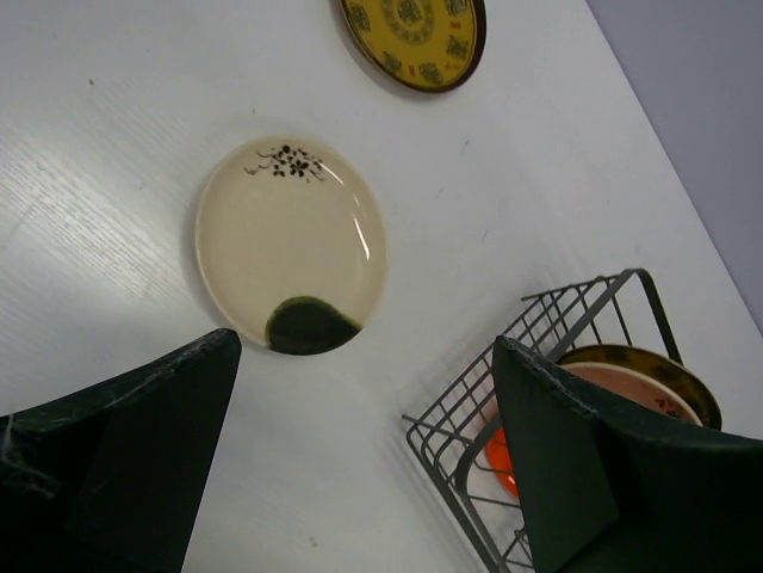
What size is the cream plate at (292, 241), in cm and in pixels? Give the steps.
Actual size ≈ 15.2 cm
Edges: (291, 137), (291, 353)
Apparent size = 353 − 137 = 216 px
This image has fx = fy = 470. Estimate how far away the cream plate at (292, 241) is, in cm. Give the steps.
Distance from the camera = focal length × actual size / apparent size = 470 × 15.2 / 216 = 33.1 cm
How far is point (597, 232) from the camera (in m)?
0.536
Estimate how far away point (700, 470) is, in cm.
5.1
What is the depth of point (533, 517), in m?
0.107
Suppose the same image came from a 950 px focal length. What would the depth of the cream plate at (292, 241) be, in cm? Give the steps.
Distance from the camera = focal length × actual size / apparent size = 950 × 15.2 / 216 = 66.9 cm
